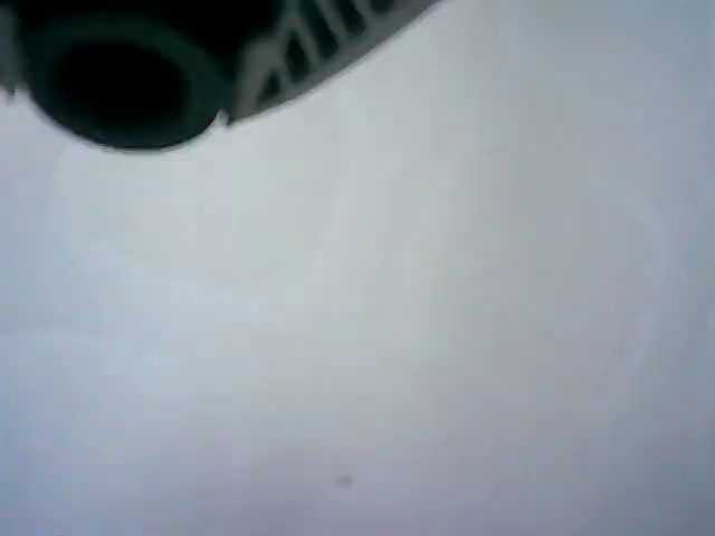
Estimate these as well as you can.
Question: Estimate depth: the surface at <659, 374>. Answer in centimetres. No need to be exact.
Answer: 24

Question: Say the depth of the surface at <136, 200>. Answer in centimetres. No need to be exact.
Answer: 23

Question: how far between the surface at <179, 403> and the surface at <307, 329>
Answer in centimetres. No need to be exact.
Answer: 8

Question: Is the surface at <179, 403> set back farther from the camera than the surface at <583, 20>?
Answer: Yes

Question: Looking at this photo, what's the depth of the surface at <307, 329> in centimetres? No need to be exact.
Answer: 24

Question: Straight-line distance, the surface at <136, 200> to the surface at <659, 374> in centimetres? No need to be exact.
Answer: 26

